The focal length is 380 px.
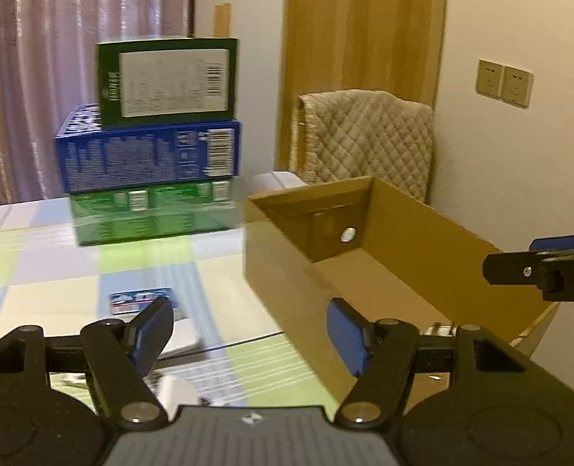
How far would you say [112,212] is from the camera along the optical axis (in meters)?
0.533

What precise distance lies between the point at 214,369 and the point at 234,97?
0.374 metres

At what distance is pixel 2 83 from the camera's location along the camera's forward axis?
1.037 metres

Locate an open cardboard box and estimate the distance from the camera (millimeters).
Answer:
[392,241], 549 millimeters

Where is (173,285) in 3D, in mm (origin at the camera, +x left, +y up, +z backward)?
(154, -73, -497)

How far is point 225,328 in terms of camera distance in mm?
441

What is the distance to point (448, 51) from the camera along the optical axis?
89.9 centimetres

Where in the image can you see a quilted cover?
[367,140]

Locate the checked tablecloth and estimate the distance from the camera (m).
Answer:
(23,266), 0.477 m

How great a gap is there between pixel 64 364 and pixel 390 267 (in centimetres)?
52.9

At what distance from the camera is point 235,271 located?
0.540 metres

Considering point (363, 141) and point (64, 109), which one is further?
point (64, 109)

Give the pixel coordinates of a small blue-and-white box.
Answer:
[137,301]

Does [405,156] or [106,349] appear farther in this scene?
[405,156]

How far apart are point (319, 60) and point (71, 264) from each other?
64.8cm

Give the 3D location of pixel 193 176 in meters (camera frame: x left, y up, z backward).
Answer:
(0.143, 0.086, -0.559)

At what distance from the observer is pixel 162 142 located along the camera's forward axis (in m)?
0.511

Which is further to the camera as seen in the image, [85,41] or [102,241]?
[85,41]

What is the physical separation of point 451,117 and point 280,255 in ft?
2.647

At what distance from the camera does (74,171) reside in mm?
477

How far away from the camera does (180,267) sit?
0.533m
